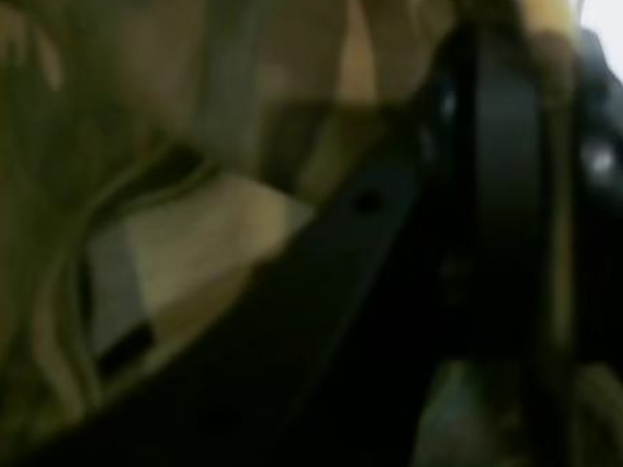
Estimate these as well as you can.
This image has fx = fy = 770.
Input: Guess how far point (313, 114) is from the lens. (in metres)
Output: 0.135 m
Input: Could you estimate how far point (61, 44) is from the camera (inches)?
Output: 5.6 in
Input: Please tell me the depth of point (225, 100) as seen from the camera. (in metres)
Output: 0.137 m
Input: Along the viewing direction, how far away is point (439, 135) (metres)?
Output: 0.092 m
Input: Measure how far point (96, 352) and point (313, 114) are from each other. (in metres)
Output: 0.054 m
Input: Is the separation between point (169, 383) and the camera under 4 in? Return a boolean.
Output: true
